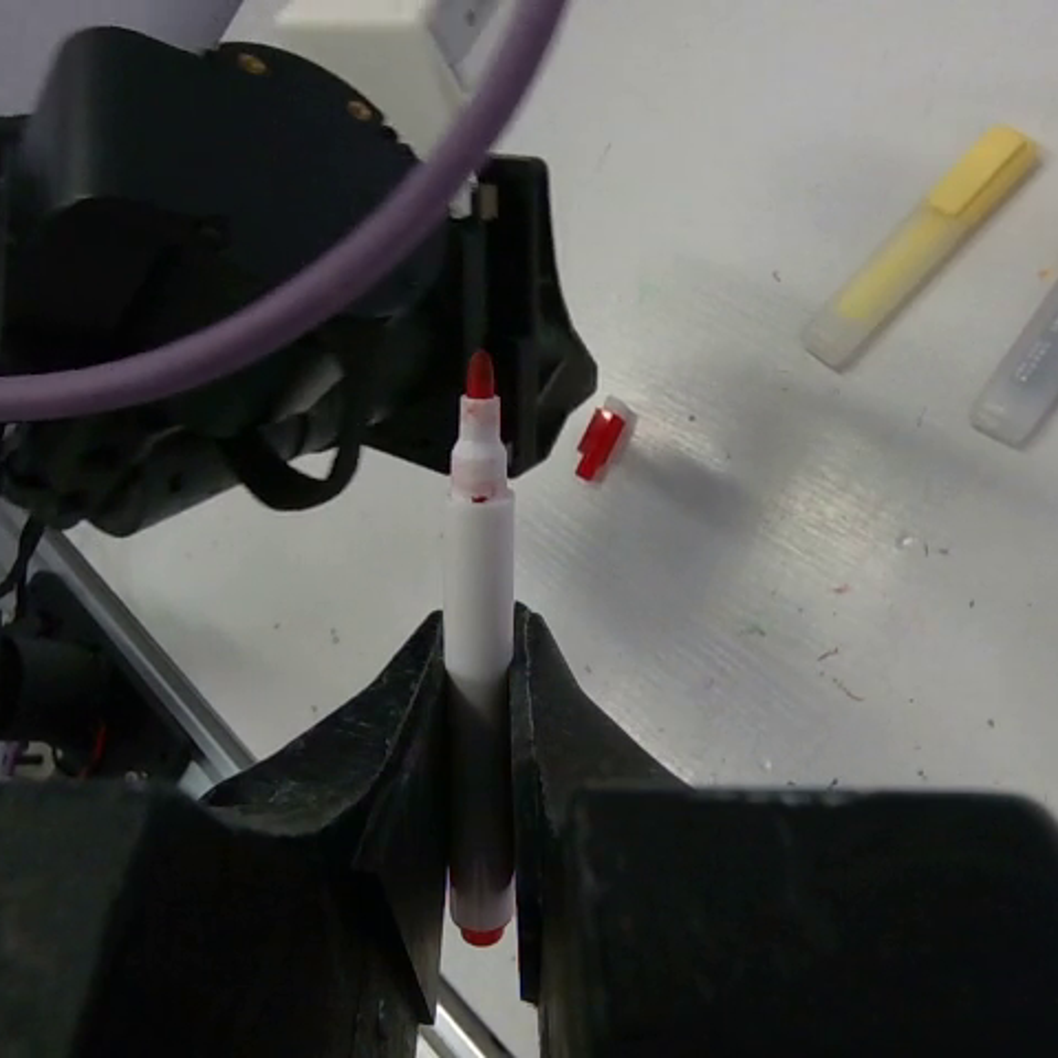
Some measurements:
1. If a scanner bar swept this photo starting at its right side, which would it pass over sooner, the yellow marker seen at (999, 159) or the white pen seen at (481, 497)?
the yellow marker
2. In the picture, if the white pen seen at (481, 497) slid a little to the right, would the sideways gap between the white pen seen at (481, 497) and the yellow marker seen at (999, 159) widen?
no
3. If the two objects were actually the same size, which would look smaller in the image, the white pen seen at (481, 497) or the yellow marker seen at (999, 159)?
the yellow marker
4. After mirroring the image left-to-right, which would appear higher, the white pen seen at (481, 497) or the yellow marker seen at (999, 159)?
the yellow marker
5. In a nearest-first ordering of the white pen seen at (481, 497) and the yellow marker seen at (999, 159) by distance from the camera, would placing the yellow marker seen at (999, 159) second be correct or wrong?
correct
